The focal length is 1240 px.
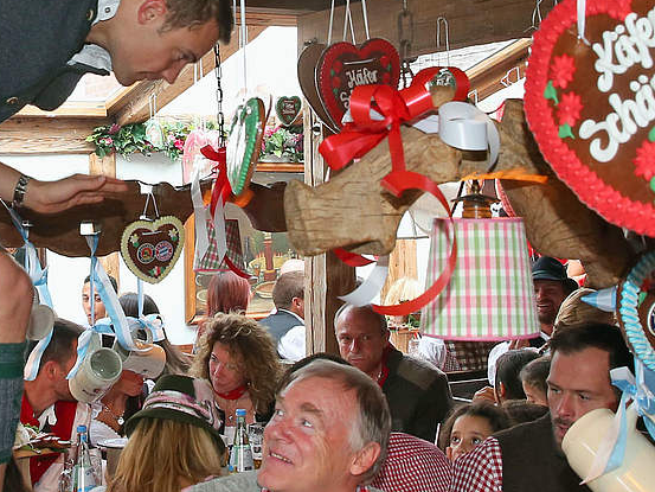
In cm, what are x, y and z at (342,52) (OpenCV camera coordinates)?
(4, -54, 350)

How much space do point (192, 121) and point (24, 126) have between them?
4.73 ft

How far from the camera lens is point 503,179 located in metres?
2.06

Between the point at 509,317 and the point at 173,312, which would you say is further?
the point at 173,312

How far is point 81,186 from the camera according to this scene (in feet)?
9.13

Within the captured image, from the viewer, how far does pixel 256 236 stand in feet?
36.2

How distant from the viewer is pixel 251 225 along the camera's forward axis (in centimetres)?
405

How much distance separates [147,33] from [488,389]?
3.70 m

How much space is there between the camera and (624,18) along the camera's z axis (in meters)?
1.39

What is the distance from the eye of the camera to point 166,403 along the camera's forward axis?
3.45 metres

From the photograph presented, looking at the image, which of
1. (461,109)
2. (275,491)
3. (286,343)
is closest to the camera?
(461,109)

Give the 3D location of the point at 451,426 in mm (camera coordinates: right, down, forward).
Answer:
(385, 565, 4043)

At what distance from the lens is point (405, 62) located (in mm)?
2718

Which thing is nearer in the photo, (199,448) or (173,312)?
(199,448)

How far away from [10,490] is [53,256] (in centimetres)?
745

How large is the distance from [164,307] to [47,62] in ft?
29.5

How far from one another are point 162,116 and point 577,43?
863 centimetres

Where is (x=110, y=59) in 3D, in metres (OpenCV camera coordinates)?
(-0.39, -0.34, 2.21)

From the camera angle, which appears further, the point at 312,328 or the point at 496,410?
the point at 312,328

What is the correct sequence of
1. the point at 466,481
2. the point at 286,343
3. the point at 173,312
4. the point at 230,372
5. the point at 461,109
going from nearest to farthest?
the point at 461,109 → the point at 466,481 → the point at 230,372 → the point at 286,343 → the point at 173,312

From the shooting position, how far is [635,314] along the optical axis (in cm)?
185

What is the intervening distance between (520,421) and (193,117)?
6.67 metres

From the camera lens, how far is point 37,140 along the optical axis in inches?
371
